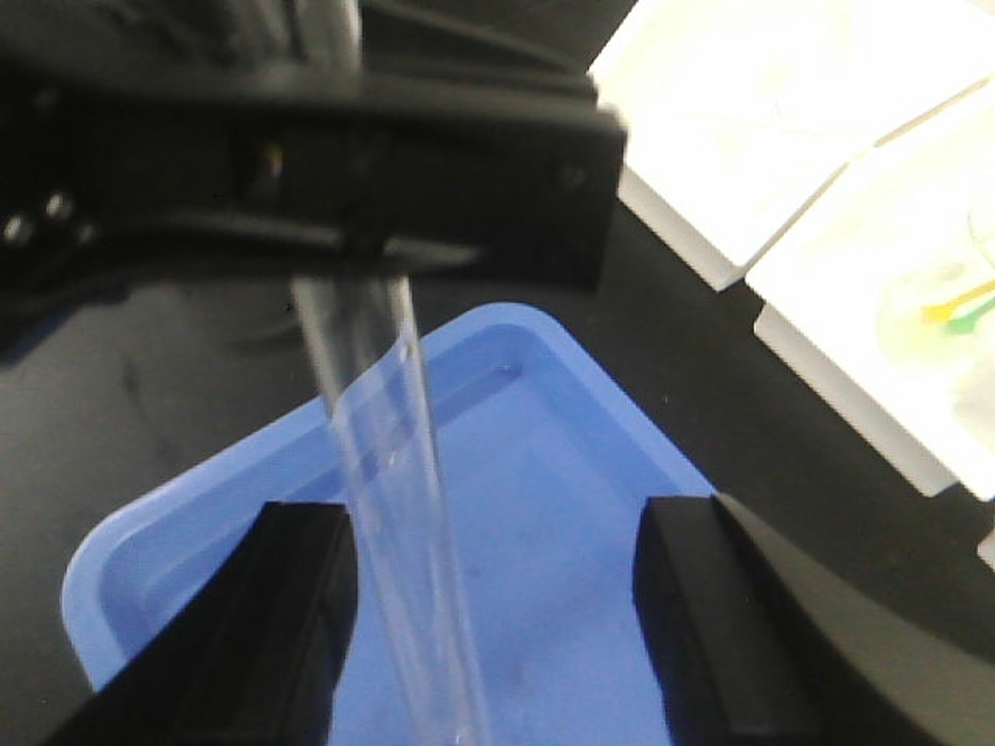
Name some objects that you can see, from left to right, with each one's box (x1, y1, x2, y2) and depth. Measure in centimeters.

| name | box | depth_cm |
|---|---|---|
| blue tray | [62, 305, 712, 746] | 40.7 |
| white box | [591, 0, 995, 291] | 52.6 |
| white box | [746, 82, 995, 499] | 46.0 |
| yellow plastic object | [922, 280, 995, 323] | 43.1 |

